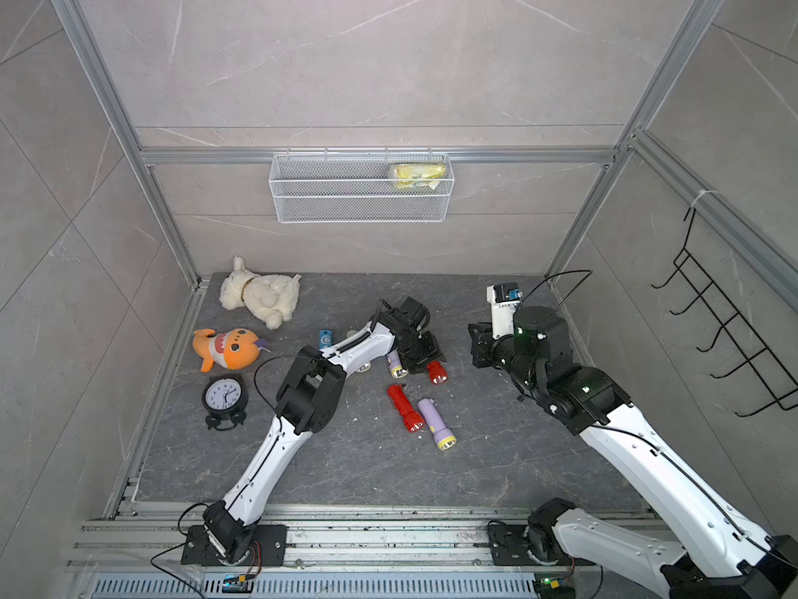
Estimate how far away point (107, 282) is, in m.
0.859
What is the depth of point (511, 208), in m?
1.072
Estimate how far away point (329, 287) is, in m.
1.210
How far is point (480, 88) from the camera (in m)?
0.833
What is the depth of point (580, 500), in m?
0.808
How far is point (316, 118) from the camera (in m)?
0.889
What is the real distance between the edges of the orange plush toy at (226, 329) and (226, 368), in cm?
10.3
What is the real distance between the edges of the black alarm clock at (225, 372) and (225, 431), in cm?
14.3
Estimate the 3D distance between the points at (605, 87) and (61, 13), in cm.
111.6
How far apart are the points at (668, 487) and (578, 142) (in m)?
0.833
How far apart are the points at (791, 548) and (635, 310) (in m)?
0.649
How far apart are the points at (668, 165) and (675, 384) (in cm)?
46.1
